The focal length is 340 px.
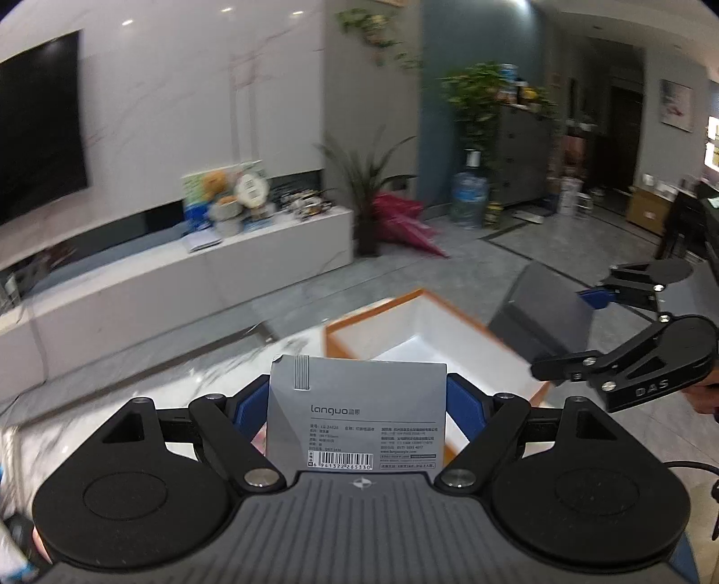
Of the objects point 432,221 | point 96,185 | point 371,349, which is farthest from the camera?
point 432,221

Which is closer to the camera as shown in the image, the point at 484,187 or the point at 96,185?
the point at 96,185

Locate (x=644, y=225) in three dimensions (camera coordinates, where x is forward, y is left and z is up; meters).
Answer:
(2.698, -3.178, 0.840)

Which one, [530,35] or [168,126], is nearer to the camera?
[168,126]

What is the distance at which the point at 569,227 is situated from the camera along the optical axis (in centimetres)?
249.4

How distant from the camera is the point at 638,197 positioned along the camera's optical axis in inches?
103.98

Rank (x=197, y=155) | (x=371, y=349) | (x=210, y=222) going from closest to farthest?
(x=371, y=349) < (x=197, y=155) < (x=210, y=222)

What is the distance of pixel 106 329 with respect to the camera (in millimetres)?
1102

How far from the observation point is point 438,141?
217.1 cm

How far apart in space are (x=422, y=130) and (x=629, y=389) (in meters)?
2.27

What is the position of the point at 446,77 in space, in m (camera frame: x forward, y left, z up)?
(1.881, -0.580, 1.534)

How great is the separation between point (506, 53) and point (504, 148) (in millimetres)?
1057

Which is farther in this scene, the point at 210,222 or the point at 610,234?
the point at 610,234

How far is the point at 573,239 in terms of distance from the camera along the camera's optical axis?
89.61 inches

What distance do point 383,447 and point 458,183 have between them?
7.863 ft

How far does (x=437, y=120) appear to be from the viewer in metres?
2.08

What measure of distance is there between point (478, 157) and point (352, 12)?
1323 mm

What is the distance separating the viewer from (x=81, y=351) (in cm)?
104.8

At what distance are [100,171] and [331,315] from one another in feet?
4.02

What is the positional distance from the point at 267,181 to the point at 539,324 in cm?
166.2

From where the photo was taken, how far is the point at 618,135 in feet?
11.88

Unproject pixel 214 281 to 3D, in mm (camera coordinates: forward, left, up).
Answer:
(1365, 639, 81)

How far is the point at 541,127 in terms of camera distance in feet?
7.70
